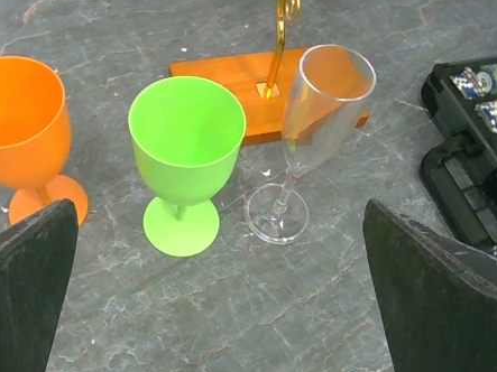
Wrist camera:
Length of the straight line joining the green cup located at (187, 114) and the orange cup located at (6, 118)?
Estimated: 5.9 inches.

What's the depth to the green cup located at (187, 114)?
Looks like 15.4 inches.

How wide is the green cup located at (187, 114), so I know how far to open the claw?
About 2.8 inches.

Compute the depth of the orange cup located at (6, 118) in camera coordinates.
15.5 inches from the camera.

